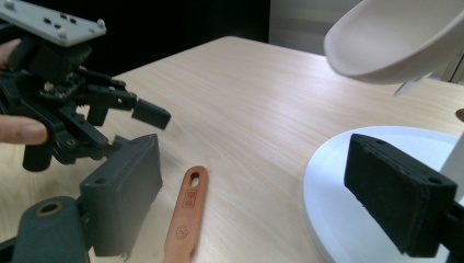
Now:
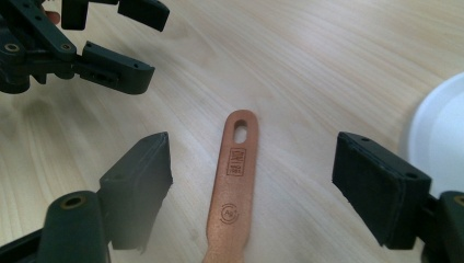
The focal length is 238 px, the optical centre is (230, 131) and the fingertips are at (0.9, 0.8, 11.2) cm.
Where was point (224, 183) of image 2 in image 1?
[180, 213]
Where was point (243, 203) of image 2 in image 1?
[192, 224]
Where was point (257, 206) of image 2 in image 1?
[203, 229]
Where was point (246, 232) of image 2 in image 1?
[193, 244]
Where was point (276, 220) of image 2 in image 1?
[216, 237]
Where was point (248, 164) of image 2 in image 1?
[198, 200]
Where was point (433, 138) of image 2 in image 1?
[321, 177]
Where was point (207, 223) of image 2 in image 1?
[165, 240]
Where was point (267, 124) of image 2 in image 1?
[215, 175]
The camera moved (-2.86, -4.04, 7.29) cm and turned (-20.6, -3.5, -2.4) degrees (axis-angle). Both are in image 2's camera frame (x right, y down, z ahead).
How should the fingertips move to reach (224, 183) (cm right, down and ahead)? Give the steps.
Match in image 1: (180, 213)
Lens distortion: small
Without the rotation = (180, 213) rotated by (20.6, 3.5, 2.4) degrees = (196, 122)
Disparity in y = 122 - 183 = -61 px
Pixels from centre = 122 - 131 = -9 px
Depth = (focal length × move down - pixels from centre × move ahead) / disparity = (238 × (-4.04) - (-9) × 7.29) / (-61) = (-961.52 - (-65.61)) / (-61) = -895.91 / (-61) = 14.7 cm
Right of the camera = (x - centre x) × depth / focal length = (224 - 230) × 14.7 / 238 = -0.4 cm
Down from the camera = (y - centre y) × depth / focal length = (183 - 131) × 14.7 / 238 = 3.2 cm
From the fingertips = (right, down, depth) - fingertips = (-0.4, 3.2, 14.7) - (0.9, 0.8, 11.2) = (-1.3, 2.4, 3.5) cm
Between the fingers? no
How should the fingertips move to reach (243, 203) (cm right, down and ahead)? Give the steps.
Match in image 1: (192, 224)
Lens distortion: small
Without the rotation = (192, 224) rotated by (20.6, 3.5, 2.4) degrees = (207, 133)
Disparity in y = 133 - 203 = -70 px
Pixels from centre = 133 - 131 = 2 px
Depth = (focal length × move down - pixels from centre × move ahead) / disparity = (238 × (-4.04) - 2 × 7.29) / (-70) = (-961.52 - 14.58) / (-70) = -976.1 / (-70) = 13.9 cm
Right of the camera = (x - centre x) × depth / focal length = (243 - 230) × 13.9 / 238 = 0.8 cm
Down from the camera = (y - centre y) × depth / focal length = (203 - 131) × 13.9 / 238 = 4.2 cm
From the fingertips = (right, down, depth) - fingertips = (0.8, 4.2, 13.9) - (0.9, 0.8, 11.2) = (-0.1, 3.4, 2.7) cm
Between the fingers? no
